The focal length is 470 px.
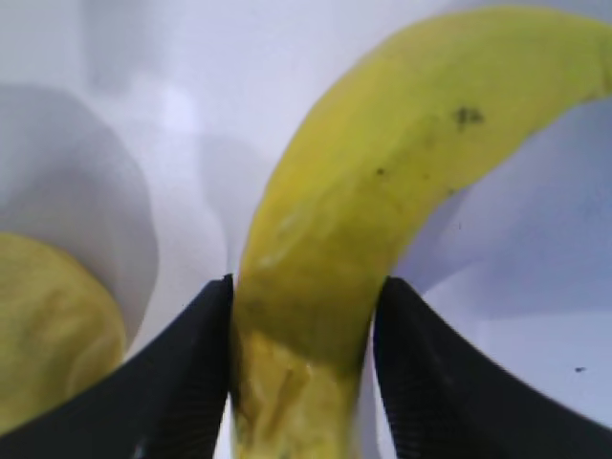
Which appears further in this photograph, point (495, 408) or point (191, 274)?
point (191, 274)

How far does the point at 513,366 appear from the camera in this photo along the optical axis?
128 mm

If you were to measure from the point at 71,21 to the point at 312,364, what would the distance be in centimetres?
10.2

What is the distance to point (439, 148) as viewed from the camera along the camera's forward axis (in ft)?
0.275

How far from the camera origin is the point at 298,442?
100mm

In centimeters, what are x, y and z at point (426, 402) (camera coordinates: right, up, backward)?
(2.0, -3.2, -8.0)

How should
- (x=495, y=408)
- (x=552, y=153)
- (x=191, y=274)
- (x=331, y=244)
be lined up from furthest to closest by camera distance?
(x=191, y=274)
(x=552, y=153)
(x=331, y=244)
(x=495, y=408)

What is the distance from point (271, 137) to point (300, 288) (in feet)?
0.148

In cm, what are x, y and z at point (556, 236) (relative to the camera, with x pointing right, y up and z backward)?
(6.1, -0.6, -11.6)

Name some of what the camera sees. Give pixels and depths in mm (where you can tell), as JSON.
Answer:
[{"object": "pear", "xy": [48, 335]}, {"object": "banana", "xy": [382, 191], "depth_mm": 86}]

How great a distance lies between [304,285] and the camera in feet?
0.299

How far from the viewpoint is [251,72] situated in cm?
11.6

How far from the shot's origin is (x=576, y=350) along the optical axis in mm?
124

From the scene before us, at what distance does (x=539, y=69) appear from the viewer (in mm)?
83

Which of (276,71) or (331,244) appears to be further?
(276,71)

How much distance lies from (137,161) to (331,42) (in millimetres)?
60

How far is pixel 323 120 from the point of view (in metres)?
0.090

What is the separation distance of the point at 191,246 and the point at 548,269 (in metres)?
0.094
